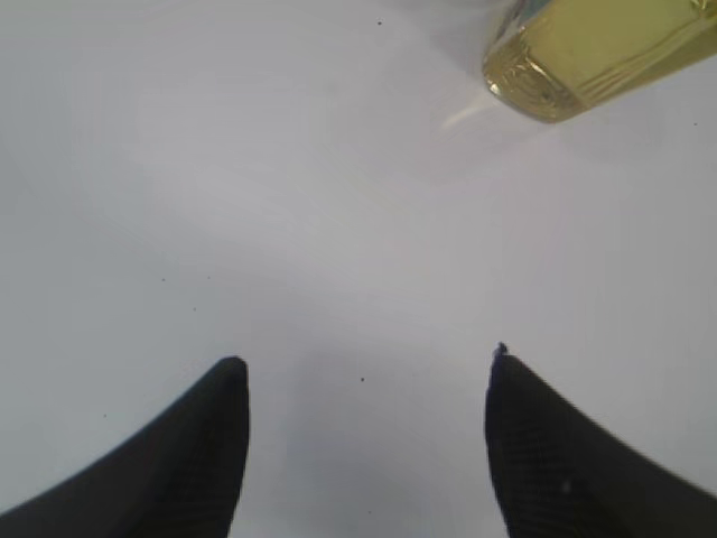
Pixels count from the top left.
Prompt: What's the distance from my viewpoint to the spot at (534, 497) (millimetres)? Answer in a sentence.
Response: It's 93mm away.

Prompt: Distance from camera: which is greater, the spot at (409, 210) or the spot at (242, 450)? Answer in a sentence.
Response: The spot at (409, 210) sits farther back.

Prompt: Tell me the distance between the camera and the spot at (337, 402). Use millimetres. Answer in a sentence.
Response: That's 289mm.

